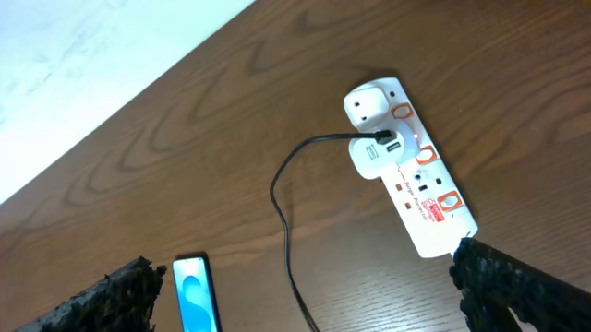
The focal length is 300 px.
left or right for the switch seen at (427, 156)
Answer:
right
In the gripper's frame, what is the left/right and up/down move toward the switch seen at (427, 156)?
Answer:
right: 14 cm / down: 5 cm
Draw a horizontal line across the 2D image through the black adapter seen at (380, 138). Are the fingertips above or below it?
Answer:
below
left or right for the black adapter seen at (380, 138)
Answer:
right
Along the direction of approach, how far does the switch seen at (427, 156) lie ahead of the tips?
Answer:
about 23 cm
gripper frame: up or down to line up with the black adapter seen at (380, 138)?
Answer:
down
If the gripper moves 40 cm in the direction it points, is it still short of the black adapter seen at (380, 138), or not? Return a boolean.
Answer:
false
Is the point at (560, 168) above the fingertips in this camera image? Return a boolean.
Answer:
true
